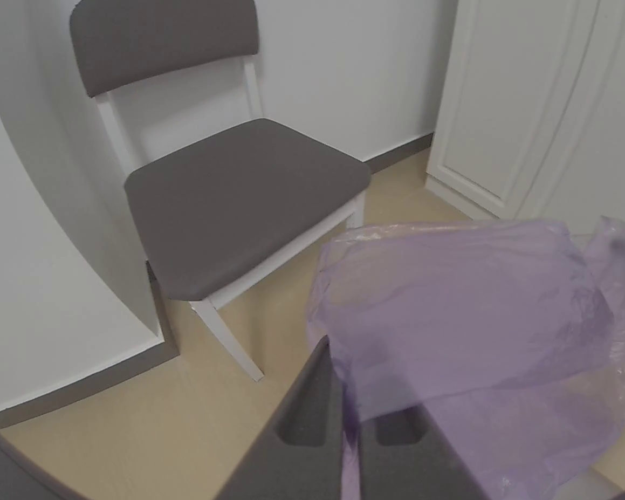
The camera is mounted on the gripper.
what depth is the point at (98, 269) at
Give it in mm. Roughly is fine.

about 458 mm

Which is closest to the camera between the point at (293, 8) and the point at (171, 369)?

the point at (293, 8)

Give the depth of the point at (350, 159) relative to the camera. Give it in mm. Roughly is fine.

about 503 mm

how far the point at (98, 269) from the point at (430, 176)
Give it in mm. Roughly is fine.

about 1110 mm

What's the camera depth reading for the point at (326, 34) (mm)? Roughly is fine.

about 637 mm

